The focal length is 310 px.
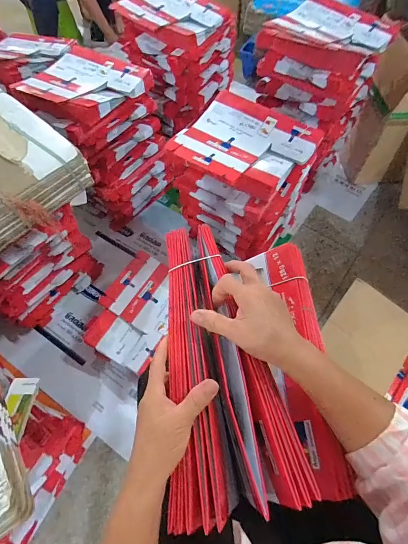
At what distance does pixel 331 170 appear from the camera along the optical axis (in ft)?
4.833

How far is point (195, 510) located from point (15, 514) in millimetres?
268

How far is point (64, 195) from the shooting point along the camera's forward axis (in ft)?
2.538

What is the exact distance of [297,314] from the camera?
471mm

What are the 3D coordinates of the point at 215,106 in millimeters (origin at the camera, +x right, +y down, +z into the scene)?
(37, -511, 965)

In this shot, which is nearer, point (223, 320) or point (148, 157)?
point (223, 320)

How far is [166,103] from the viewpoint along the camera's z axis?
52.19 inches

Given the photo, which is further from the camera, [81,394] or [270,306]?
[81,394]

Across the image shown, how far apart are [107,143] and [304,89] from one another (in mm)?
686

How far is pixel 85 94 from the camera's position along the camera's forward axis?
0.961 meters

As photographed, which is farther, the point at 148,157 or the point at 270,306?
the point at 148,157

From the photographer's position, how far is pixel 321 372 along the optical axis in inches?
13.37

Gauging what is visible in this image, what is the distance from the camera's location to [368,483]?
0.333 metres

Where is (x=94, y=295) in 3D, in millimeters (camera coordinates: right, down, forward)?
(-408, 89, 1163)

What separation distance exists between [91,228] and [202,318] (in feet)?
3.556

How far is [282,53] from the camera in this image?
3.420 feet

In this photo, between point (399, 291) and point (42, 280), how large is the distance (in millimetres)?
1314

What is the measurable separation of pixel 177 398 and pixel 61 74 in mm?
1141

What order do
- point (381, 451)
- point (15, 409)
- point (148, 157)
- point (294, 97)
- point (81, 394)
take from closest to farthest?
point (381, 451) → point (15, 409) → point (81, 394) → point (294, 97) → point (148, 157)

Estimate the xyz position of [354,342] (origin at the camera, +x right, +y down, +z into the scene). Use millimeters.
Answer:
(359, 168, 744)

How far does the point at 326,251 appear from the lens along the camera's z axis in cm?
126.1

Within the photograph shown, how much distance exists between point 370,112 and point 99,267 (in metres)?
1.250

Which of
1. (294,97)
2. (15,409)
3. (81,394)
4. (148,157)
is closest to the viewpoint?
(15,409)
